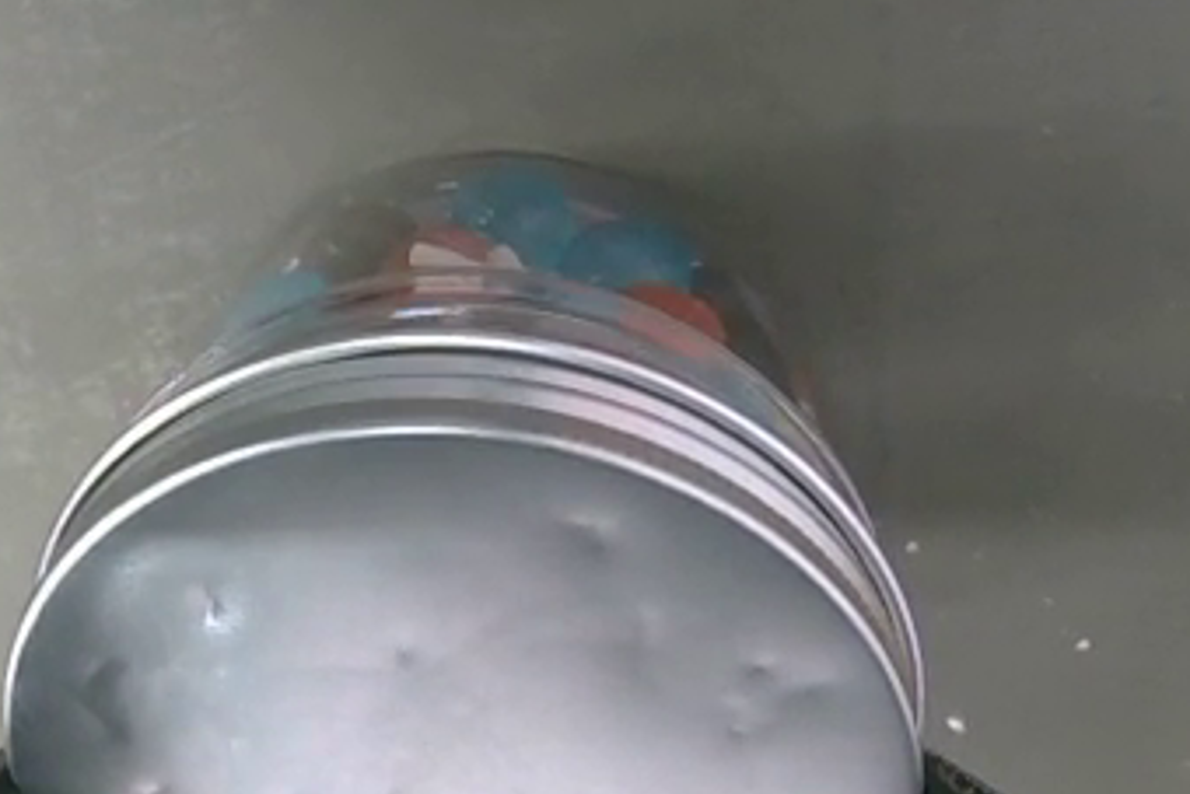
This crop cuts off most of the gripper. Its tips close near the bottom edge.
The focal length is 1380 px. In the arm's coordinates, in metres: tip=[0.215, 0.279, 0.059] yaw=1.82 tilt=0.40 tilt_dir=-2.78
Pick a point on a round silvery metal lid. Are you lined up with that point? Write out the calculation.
Round silvery metal lid: at (474, 760)
Spot straight below the gripper: (473, 785)
Error right in the picture ≈ 0.001 m
Error up in the picture ≈ 0.021 m
Picture right, in the arm's axes = (cos(yaw), sin(yaw)) = (cos(1.82), sin(1.82)) = (-0.247, 0.969)
Picture up, in the arm's axes = (-sin(yaw), cos(yaw)) = (-0.969, -0.247)
Move = error right * picture right + error up * picture up = 0.001 * (-0.247, 0.969) + 0.021 * (-0.969, -0.247) = (-0.021, -0.004) m
New position = tip + move = (0.215, 0.279) + (-0.021, -0.004) = (0.194, 0.275) m
Distance to move = sqrt((-0.021)^2 + (-0.004)^2) = 0.021 m
Lined up (within 0.02 m)? 0.021 >= 0.02, so no
